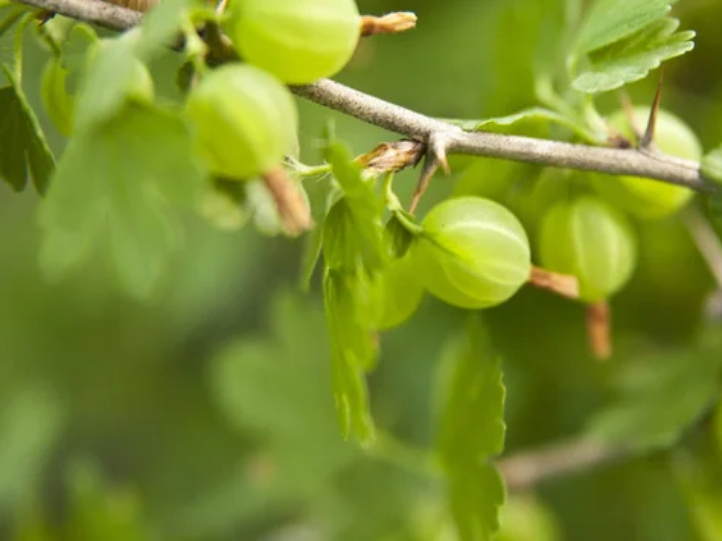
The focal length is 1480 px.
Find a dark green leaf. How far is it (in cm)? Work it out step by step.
Pixel: (122, 197)
Opposite edges: (58, 276), (168, 112)
Size in the image = √((168 - 58)² + (276 - 112)²) = 197 px
Actual size ≈ 1.9 cm
Depth = focal length × actual size / size in the image = 1480 × 1.9 / 197 = 14.3 cm
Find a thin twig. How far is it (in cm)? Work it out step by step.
Pixel: (555, 460)
Opposite edges: (501, 473), (622, 450)
Size in the image = √((622 - 501)² + (473 - 450)²) = 123 px
Actual size ≈ 2.0 cm
Depth = focal length × actual size / size in the image = 1480 × 2.0 / 123 = 24.1 cm
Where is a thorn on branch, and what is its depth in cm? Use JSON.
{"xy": [652, 119], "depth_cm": 17.4}
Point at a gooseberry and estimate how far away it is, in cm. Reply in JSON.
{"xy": [294, 22], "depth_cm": 14.8}
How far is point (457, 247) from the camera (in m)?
0.16
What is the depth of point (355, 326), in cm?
16.5
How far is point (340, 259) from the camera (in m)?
0.16
